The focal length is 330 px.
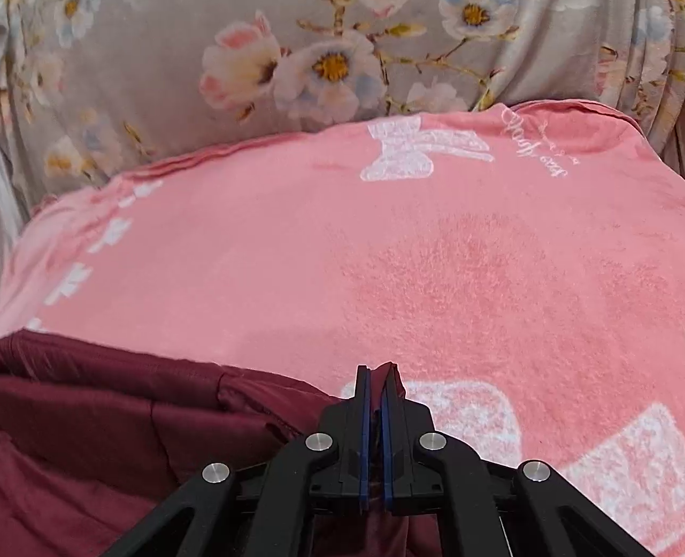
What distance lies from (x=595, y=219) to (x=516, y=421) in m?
0.279

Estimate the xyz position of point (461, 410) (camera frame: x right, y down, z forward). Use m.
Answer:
(0.068, 0.076, 0.173)

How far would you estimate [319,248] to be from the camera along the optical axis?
33.8cm

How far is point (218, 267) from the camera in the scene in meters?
0.357

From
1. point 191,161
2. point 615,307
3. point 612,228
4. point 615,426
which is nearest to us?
point 615,426

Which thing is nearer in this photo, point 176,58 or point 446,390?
point 446,390

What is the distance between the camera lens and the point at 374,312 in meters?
0.251

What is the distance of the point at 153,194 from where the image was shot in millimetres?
630

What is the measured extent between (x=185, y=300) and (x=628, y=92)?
0.910 m

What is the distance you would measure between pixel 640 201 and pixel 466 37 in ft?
1.468

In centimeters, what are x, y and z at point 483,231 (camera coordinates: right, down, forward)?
(13.9, -4.8, 30.7)

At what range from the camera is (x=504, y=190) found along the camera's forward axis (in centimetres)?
36.9

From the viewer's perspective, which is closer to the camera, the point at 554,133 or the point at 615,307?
the point at 615,307

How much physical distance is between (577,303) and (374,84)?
0.582 meters

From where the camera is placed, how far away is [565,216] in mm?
306

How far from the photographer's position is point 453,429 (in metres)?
0.165

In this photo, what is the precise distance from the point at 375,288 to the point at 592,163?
1.498 ft

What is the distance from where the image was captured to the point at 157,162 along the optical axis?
0.682 metres

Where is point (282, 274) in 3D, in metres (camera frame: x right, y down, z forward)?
(-0.058, -0.004, 0.316)

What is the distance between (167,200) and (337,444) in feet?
2.126

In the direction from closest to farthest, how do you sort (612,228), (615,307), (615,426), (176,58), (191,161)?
(615,426) → (615,307) → (612,228) → (176,58) → (191,161)

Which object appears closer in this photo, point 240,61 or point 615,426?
point 615,426

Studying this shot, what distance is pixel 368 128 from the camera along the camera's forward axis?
0.621 metres
